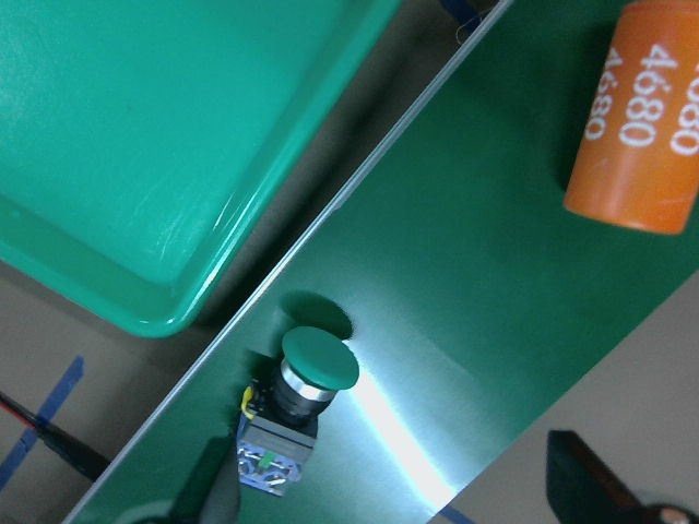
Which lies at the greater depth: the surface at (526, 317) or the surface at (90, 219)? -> the surface at (90, 219)
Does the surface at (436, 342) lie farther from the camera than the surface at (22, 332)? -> nope
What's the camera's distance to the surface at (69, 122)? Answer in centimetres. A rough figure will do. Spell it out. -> twenty-seven centimetres
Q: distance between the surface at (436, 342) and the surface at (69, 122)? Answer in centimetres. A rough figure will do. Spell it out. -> twenty-three centimetres
